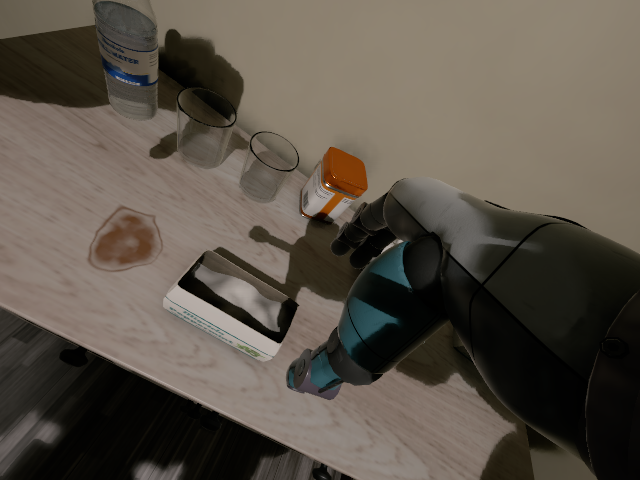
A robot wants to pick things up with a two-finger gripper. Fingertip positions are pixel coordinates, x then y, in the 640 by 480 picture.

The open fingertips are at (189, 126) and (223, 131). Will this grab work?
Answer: No

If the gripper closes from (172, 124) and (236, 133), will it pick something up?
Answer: Yes

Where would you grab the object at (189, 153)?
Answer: [[171, 112], [235, 133]]

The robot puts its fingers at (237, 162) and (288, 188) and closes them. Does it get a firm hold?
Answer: Yes

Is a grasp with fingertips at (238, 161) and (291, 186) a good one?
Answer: Yes

